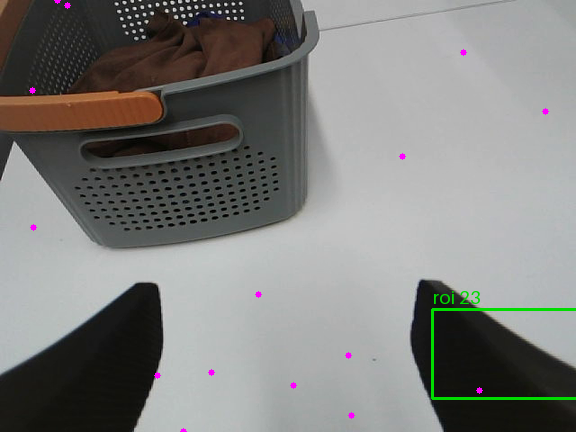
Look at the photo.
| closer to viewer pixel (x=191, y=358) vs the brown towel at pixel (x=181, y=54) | Pixel (x=191, y=358) |
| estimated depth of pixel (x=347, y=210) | 467 millimetres |
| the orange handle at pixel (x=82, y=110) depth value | 303 millimetres |
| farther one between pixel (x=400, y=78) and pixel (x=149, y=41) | Pixel (x=400, y=78) |
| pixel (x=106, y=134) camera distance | 325 millimetres |
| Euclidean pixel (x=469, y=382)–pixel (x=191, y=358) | 323 millimetres |
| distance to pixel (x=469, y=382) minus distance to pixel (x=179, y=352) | -289 millimetres |
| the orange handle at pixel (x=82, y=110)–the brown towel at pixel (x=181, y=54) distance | 216 millimetres |
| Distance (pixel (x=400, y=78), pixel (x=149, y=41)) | 329 millimetres |
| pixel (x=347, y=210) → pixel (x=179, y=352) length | 214 millimetres |
